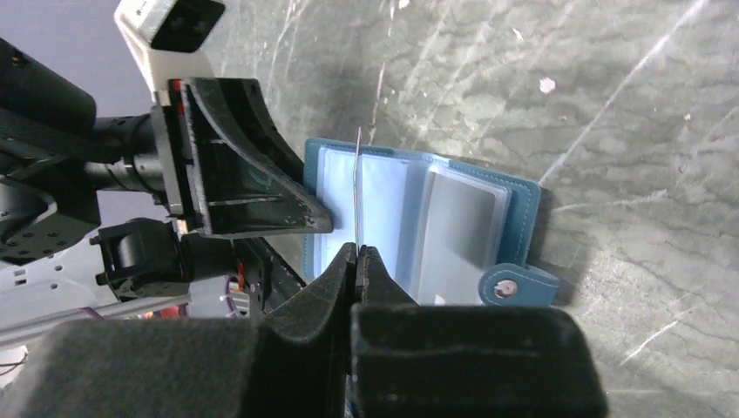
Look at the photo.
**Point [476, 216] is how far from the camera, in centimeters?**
19.4 centimeters

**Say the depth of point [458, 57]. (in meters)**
0.207 meters

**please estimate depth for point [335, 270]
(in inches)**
4.7 inches

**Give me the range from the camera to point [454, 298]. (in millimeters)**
212 millimeters

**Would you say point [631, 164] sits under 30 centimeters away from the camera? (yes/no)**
yes

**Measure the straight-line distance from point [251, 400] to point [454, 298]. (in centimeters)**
18.8 centimeters

